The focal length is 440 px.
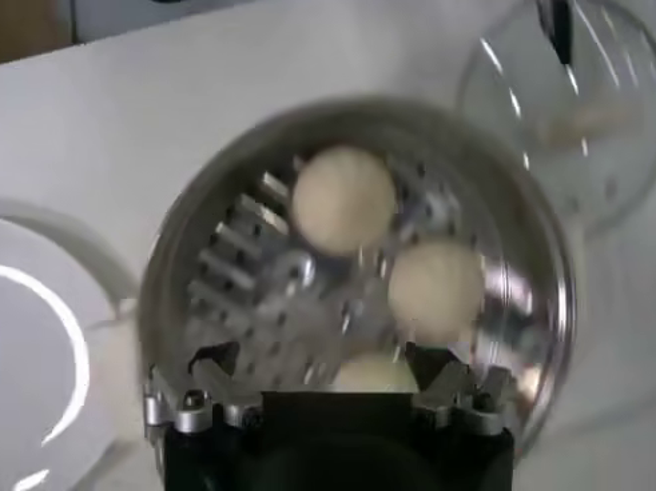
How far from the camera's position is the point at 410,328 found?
358mm

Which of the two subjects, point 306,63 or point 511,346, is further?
point 306,63

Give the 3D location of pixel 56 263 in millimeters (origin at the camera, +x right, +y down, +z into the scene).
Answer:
(-267, 18, 413)

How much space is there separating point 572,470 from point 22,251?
71.3 centimetres

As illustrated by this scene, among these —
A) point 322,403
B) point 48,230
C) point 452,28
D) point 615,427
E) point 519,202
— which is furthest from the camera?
point 615,427

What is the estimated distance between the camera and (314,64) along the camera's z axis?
18.55 inches

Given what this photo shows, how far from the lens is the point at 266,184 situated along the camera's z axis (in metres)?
0.328

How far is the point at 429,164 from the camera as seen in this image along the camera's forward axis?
355 mm

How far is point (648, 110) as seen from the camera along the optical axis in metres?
0.560

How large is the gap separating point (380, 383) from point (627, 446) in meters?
0.486

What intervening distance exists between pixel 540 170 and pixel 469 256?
0.796 feet

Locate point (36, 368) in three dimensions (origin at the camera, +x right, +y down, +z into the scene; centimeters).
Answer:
(-30.1, 12.8, 43.2)

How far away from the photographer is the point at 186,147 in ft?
1.476

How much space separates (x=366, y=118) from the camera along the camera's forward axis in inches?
12.05

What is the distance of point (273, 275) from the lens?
33.6 cm

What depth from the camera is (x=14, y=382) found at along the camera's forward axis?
42.9 cm

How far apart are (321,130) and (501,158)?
0.122m

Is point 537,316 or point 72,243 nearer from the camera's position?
point 537,316

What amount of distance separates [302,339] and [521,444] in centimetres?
17.3

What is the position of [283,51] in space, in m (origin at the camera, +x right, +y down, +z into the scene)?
(-0.047, -0.207, 0.463)

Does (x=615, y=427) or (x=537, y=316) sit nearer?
(x=537, y=316)

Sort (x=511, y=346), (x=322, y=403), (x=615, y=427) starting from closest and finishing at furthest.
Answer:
(x=322, y=403)
(x=511, y=346)
(x=615, y=427)

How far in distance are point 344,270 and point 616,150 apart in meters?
0.423
